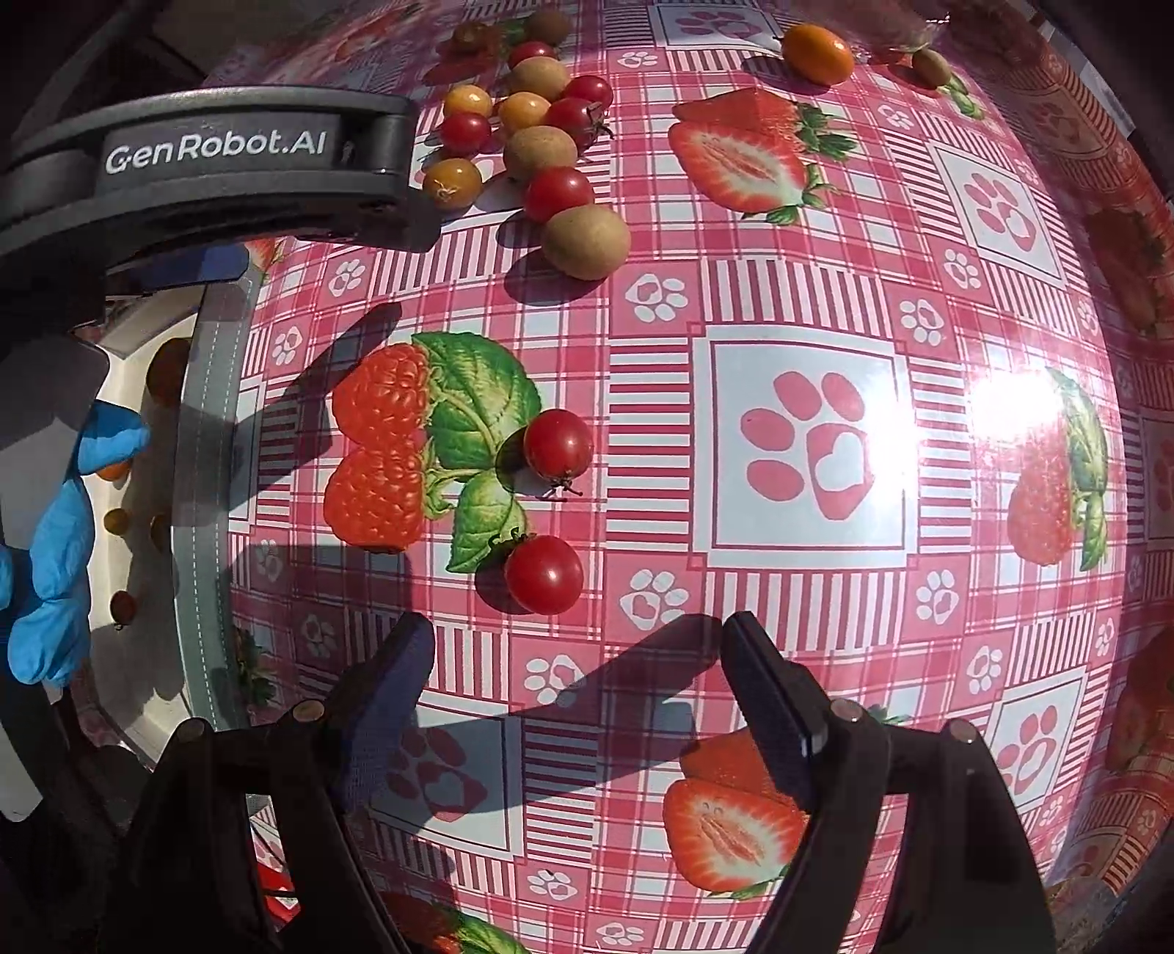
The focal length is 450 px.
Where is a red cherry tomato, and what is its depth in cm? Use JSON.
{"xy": [544, 571], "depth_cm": 12.0}
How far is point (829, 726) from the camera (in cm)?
6.7
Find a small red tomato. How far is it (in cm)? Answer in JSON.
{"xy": [462, 133], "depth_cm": 13.9}
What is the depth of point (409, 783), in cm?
14.5
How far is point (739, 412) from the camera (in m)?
0.13
